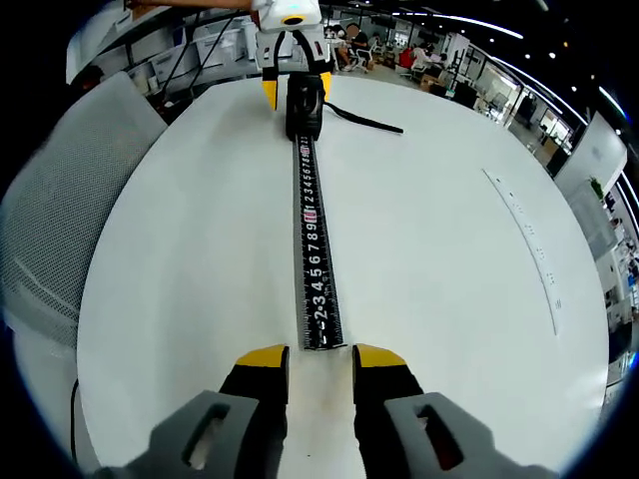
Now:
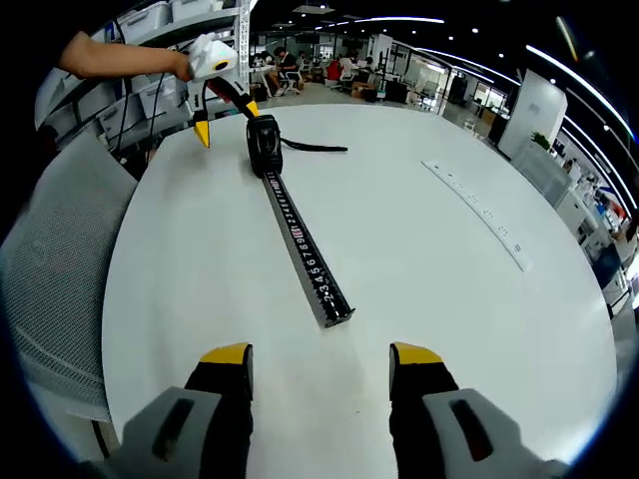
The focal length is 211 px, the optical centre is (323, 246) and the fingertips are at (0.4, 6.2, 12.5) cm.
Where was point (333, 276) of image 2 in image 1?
[335, 287]
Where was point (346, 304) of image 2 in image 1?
[339, 332]
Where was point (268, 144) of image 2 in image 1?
[305, 103]
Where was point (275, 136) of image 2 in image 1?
[316, 96]
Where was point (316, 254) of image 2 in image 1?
[324, 251]
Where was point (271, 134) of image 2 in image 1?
[311, 92]
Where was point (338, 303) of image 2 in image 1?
[330, 327]
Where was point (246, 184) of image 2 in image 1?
[275, 146]
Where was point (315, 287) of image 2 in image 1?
[307, 296]
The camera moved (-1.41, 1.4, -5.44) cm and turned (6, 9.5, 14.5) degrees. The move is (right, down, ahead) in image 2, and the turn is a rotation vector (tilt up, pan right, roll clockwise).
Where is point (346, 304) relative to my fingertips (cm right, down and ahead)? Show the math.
Match in image 1: (339, 332)
Lens distortion: small
With the camera's turn undone = (339, 332) rotated by (-6, -9.5, -14.5) degrees = (329, 355)
Shift in y = 355 - 304 = 51 px
Pixels from centre = 355 - 246 = 109 px
Depth = (focal length * move down - pixels from centre * move ahead) / shift = (211 * 1.4 - 109 * (-5.44)) / 51 = (295.4 - (-592.96)) / 51 = 888.36 / 51 = 17.4 cm
Right of the camera ~ 2.0 cm
Down from the camera ~ 4.9 cm
From the fingertips = (right, down, depth) - fingertips = (2.0, 4.9, 17.4) - (0.4, 6.2, 12.5) = (1.6, -1.3, 4.9) cm
Between the fingers? no
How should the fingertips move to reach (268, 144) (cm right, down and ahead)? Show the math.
Match in image 1: (305, 103)
Lens distortion: large, but it mostly cancels out here
With the camera's turn undone = (305, 103) rotated by (-6, -9.5, -14.5) degrees = (239, 141)
Shift in x = 239 - 268 = -29 px
Pixels from centre = 239 - 323 = -84 px
Depth = (focal length * move right - pixels from centre * move ahead) / shift = (211 * (-1.41) - (-84) * (-5.44)) / (-29) = (-297.51 - 456.96) / (-29) = -754.47 / (-29) = 26.0 cm
Right of the camera ~ -7.6 cm
Down from the camera ~ -14.2 cm
From the fingertips = (right, down, depth) - fingertips = (-7.6, -14.2, 26.0) - (0.4, 6.2, 12.5) = (-8.0, -20.4, 13.5) cm
Between the fingers? no
